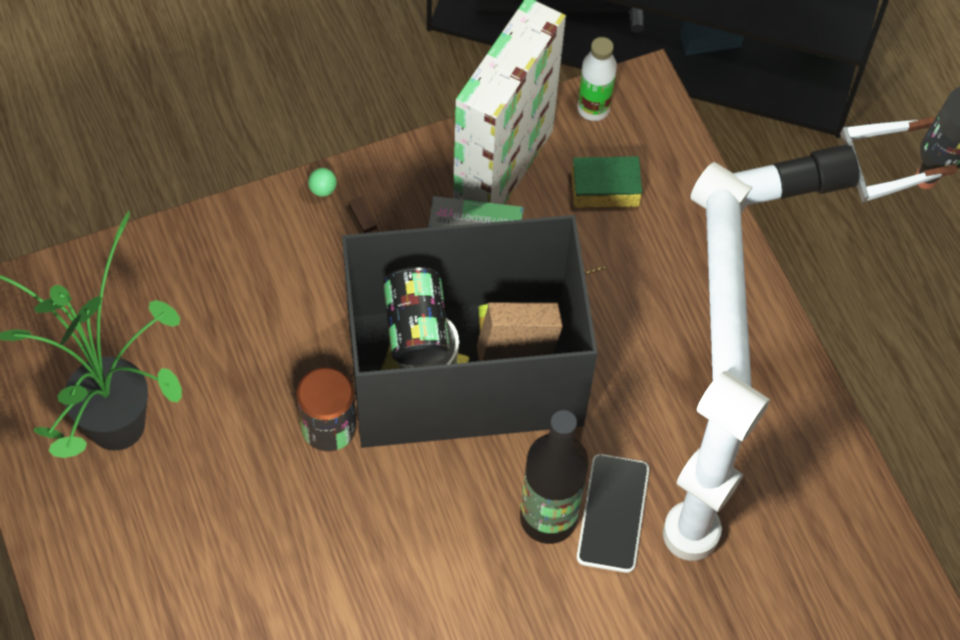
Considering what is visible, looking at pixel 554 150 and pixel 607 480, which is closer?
pixel 607 480

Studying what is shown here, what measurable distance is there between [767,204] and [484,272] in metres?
1.278

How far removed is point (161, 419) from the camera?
100.12 inches

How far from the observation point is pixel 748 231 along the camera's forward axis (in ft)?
8.859

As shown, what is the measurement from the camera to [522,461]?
252.9cm

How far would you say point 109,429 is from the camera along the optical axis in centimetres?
242.9

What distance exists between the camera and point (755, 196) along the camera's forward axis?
2.388 metres

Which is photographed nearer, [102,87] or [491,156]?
[491,156]

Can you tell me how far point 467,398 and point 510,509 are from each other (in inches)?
6.74

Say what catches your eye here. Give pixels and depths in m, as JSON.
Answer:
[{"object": "phone", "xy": [613, 513], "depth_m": 2.489}]

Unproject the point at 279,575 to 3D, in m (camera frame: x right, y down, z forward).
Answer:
(-0.257, 0.328, 2.447)

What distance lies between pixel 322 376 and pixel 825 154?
699 millimetres

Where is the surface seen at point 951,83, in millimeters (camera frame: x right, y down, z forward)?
(948, -476, 3835)

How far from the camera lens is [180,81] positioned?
12.428ft

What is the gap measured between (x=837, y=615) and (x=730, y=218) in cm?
53.7

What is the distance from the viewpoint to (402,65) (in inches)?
150.38

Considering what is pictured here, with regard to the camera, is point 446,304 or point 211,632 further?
point 446,304

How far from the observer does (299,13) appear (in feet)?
12.702
